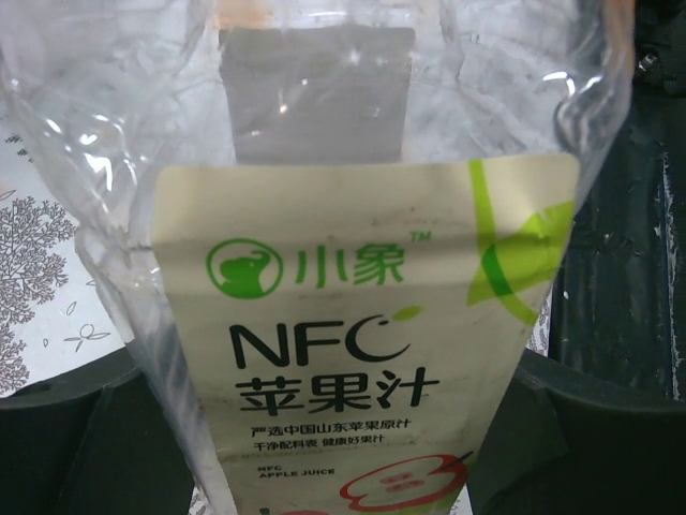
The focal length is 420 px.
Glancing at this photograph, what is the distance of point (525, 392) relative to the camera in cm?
7.6

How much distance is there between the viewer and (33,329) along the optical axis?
206 millimetres

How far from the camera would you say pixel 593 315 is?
9.36 inches

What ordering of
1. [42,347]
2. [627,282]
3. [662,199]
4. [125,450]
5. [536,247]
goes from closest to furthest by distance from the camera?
[536,247] → [125,450] → [42,347] → [627,282] → [662,199]

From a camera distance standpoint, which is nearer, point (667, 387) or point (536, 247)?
point (536, 247)

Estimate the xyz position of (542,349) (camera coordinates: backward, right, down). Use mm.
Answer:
(-224, 112, 47)

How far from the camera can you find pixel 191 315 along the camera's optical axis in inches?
2.13

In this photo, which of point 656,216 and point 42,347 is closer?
point 42,347

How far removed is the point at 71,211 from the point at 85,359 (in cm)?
7.7

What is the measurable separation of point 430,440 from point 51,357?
20.0 cm

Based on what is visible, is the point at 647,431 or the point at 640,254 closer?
the point at 647,431

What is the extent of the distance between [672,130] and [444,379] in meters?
0.33

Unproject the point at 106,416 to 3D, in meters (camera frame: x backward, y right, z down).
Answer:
(-0.073, -0.040, 0.027)

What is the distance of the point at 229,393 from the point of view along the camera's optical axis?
2.52 inches

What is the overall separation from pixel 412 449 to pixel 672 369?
0.747 feet

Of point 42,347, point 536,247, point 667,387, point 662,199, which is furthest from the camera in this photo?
point 662,199

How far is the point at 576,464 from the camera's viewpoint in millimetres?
66

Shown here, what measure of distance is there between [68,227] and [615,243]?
1.046 ft

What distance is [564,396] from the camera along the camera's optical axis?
6.8cm

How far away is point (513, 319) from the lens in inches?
2.32

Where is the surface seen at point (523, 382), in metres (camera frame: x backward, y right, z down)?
(-0.077, 0.035, 0.022)

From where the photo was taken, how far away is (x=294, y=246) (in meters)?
0.05

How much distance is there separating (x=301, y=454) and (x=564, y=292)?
21.6 cm
